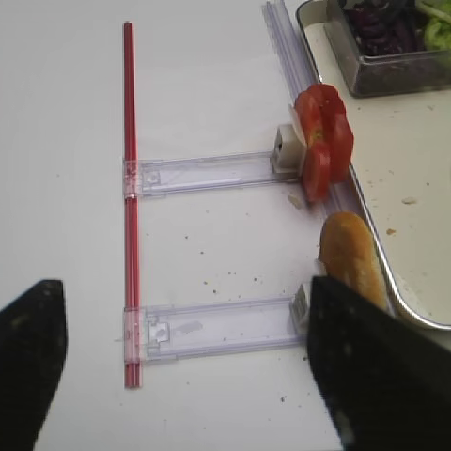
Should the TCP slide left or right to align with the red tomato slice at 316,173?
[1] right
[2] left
[1] right

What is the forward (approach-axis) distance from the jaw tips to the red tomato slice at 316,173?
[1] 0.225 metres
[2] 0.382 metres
[1] 0.225 metres

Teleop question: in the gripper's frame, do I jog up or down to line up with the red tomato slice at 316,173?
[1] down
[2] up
[1] down

